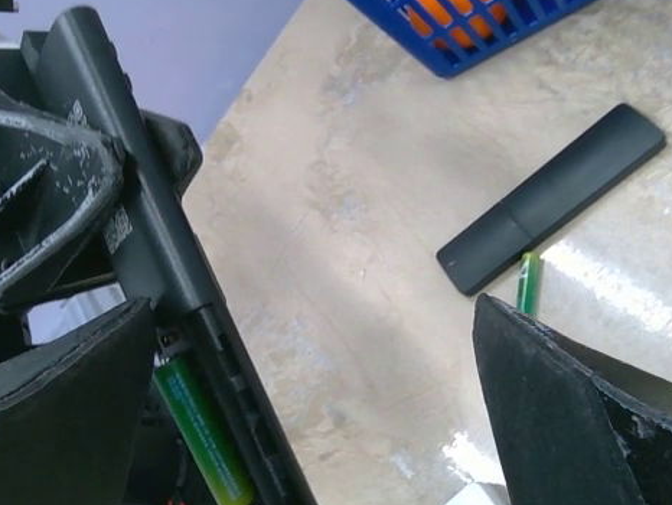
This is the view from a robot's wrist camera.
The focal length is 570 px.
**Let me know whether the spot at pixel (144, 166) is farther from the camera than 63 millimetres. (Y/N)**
Y.

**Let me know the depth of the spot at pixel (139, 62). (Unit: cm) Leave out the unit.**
56.3

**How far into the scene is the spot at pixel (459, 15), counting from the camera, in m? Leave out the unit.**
0.376

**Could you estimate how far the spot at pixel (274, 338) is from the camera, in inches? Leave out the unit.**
18.2

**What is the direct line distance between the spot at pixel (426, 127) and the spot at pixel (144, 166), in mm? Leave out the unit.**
330

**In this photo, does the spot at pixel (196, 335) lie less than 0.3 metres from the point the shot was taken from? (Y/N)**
Y.

